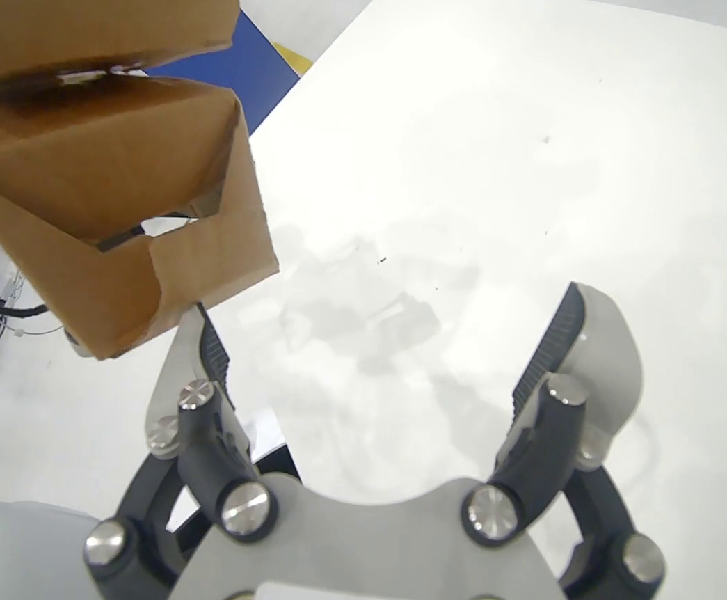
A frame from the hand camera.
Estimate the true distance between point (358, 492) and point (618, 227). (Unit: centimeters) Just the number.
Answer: 31.2
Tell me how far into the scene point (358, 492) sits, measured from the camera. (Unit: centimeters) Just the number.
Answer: 30.2
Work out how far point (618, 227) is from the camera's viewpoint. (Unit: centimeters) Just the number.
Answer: 26.4
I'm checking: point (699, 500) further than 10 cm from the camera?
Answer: Yes
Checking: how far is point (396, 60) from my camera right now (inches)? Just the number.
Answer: 19.4
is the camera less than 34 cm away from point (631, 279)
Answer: Yes
